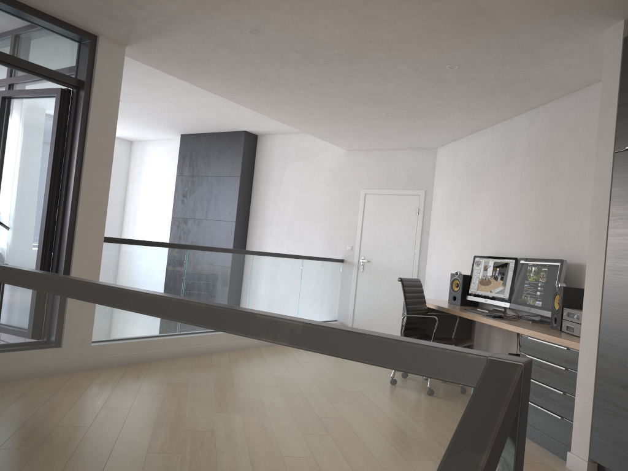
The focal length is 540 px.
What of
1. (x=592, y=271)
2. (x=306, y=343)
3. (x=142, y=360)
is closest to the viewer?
(x=306, y=343)

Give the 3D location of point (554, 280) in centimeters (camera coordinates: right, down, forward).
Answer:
(190, 36, 430)

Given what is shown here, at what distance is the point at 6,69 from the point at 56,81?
4.99ft

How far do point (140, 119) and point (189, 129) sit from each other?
78 centimetres

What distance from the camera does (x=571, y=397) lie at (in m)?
3.33

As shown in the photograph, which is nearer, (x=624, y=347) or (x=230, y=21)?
(x=624, y=347)

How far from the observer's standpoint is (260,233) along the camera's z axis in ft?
28.9

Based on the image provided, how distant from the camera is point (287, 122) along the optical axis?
664 cm

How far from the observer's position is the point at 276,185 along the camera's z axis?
28.6 feet

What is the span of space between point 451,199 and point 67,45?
447 cm

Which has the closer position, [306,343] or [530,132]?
[306,343]

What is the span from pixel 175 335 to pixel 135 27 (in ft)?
11.8

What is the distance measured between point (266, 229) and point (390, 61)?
484cm

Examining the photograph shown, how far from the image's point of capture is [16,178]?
4528mm

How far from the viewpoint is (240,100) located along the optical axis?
231 inches

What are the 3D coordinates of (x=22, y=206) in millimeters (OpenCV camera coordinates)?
(-2399, -235, 4474)

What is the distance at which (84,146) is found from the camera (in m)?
4.34

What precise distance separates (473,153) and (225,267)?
3.09 meters

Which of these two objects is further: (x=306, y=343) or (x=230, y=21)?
(x=230, y=21)

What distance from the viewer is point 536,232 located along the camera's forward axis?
16.0 ft

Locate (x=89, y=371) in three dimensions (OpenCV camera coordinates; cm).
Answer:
(-56, 34, 136)

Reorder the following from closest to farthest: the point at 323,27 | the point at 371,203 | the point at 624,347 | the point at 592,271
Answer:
the point at 624,347 < the point at 592,271 < the point at 323,27 < the point at 371,203

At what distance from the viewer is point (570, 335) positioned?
3.77 meters
